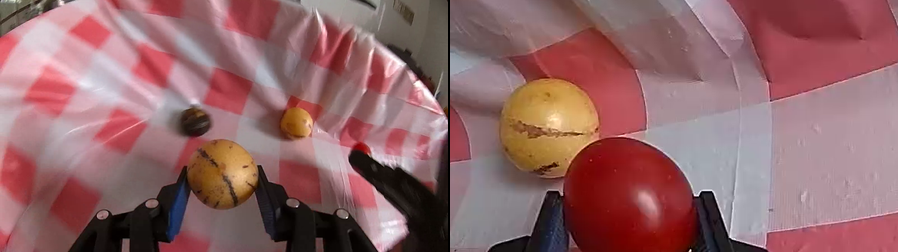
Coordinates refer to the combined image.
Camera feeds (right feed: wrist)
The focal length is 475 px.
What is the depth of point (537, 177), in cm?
22.2
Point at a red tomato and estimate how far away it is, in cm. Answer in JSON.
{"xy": [631, 207], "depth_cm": 10.7}
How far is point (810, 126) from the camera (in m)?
0.159
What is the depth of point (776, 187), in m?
0.151
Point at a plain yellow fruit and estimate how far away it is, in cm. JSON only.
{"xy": [548, 126], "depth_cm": 19.0}
